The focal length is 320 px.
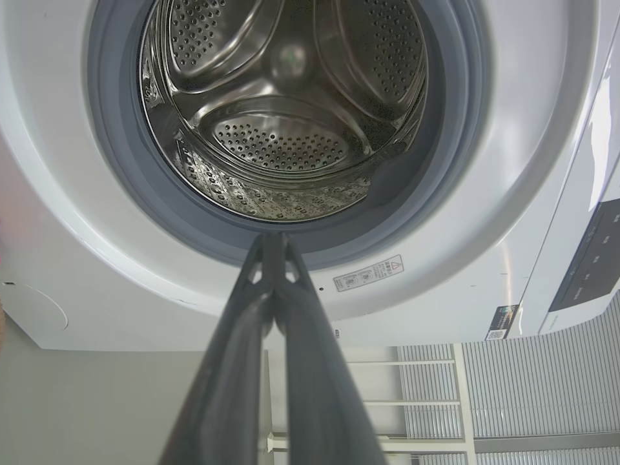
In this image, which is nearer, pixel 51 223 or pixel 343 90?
pixel 51 223

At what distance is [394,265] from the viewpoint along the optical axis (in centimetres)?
37.9

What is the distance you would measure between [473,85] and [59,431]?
800mm

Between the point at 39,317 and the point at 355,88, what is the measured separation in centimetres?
66.5

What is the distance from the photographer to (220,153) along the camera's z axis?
2.323 ft

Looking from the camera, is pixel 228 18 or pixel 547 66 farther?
pixel 228 18

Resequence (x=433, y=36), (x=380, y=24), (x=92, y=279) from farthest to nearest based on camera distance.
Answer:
(x=380, y=24) → (x=92, y=279) → (x=433, y=36)

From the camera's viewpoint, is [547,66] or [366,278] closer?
[547,66]

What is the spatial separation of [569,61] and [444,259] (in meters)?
0.204

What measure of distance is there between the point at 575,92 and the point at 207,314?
430 millimetres

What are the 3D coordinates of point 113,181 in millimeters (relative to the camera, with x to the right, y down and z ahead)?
(-207, -54, 313)

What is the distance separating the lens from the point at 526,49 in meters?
0.247

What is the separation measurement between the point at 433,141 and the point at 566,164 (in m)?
0.113

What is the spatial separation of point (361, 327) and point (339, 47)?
49.0 centimetres

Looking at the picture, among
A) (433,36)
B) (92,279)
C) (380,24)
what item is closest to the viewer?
(433,36)

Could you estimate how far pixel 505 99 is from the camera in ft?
0.884

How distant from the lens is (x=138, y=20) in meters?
0.245

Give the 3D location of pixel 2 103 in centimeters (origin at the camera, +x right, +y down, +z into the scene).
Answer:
(-27.9, -11.7, 24.9)

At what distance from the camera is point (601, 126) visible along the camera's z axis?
0.269 m

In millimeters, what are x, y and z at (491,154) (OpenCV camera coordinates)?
(163, -71, 297)

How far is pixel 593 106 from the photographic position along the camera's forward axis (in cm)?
25.9

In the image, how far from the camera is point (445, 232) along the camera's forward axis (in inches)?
13.73

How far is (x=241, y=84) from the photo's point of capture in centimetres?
62.1
